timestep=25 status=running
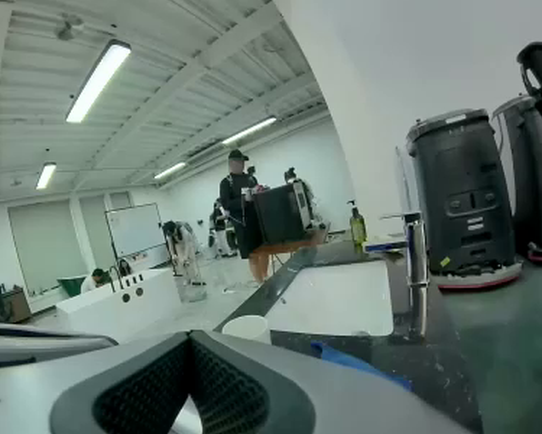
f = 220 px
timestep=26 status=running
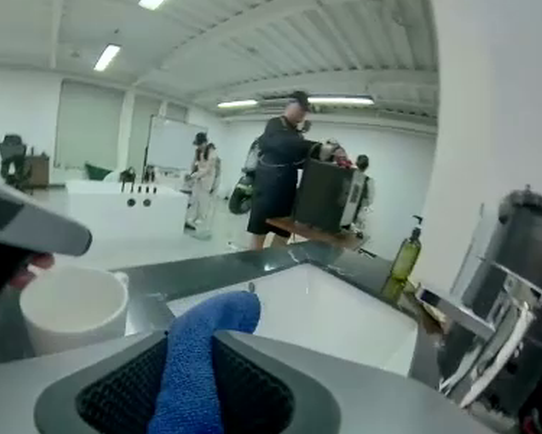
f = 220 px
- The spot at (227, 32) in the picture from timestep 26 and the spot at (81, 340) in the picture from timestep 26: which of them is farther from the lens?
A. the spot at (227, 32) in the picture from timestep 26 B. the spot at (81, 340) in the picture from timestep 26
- A
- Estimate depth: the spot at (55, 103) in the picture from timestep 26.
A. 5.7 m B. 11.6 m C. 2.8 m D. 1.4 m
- C
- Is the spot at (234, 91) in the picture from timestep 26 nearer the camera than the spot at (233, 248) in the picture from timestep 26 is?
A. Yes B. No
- B
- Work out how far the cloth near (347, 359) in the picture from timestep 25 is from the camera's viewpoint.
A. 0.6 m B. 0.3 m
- B
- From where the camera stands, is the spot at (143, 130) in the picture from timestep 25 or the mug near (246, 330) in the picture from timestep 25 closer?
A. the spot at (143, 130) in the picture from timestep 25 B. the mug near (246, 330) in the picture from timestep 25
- B
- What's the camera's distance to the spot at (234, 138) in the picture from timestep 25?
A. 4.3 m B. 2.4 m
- A
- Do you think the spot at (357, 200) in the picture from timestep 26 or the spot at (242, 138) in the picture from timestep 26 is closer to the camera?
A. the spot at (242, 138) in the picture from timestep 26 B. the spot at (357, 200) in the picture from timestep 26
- B
